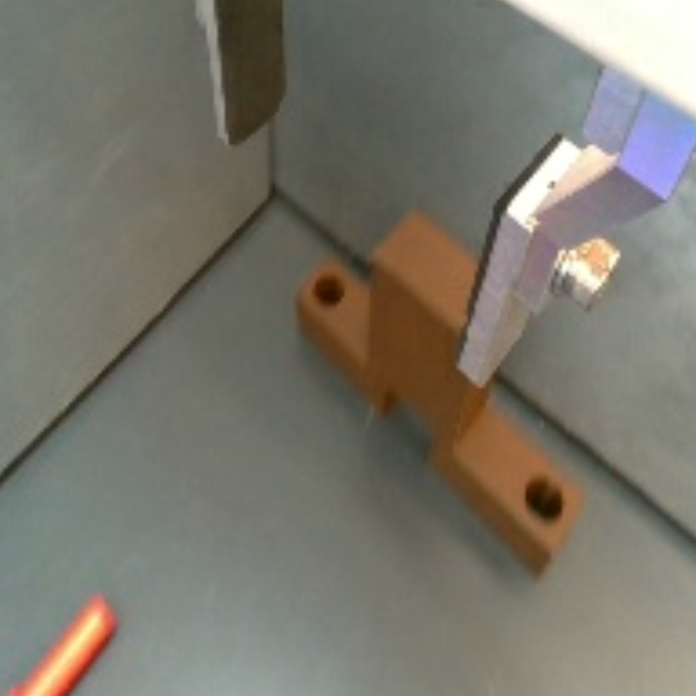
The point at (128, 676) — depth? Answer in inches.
10.9 in
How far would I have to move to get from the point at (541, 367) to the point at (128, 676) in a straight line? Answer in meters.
0.254 m
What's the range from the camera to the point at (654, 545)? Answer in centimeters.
30.8 cm
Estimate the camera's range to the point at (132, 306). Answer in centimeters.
35.8 cm
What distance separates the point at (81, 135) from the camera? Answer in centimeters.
33.7 cm
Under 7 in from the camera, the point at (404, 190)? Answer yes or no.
no
